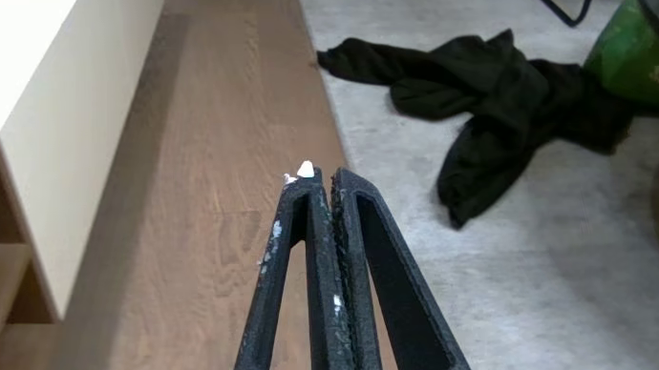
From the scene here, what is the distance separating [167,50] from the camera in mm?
1607

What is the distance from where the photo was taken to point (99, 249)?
1.03 meters

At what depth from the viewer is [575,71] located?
1.49m

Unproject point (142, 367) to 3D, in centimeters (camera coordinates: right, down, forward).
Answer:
(-26.8, 25.9, 85.2)

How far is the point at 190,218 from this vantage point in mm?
1104

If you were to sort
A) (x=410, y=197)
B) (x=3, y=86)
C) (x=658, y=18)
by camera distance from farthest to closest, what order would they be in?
(x=410, y=197) → (x=658, y=18) → (x=3, y=86)

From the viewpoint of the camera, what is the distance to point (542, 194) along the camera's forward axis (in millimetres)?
1204

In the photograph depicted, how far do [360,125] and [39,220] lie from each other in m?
0.79

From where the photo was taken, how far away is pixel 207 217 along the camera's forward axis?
3.632ft

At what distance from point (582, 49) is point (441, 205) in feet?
2.71

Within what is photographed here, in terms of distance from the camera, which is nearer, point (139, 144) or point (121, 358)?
point (121, 358)

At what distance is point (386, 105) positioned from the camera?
142.8 cm

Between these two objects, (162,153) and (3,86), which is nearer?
(3,86)

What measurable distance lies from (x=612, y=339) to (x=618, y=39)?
2.405 ft

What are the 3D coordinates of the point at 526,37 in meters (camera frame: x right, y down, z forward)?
(0.520, -0.395, 1.769)

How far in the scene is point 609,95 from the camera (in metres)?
1.42

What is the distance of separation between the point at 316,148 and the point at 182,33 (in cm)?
62.5

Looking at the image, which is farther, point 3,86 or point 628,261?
point 628,261

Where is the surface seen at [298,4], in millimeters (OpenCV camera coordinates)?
(-103, -530, 1874)

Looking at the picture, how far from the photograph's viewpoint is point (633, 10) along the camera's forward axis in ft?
4.53

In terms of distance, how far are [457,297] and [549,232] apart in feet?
0.79

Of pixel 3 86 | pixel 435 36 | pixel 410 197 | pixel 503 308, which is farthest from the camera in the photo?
pixel 435 36

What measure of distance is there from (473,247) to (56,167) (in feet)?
2.23
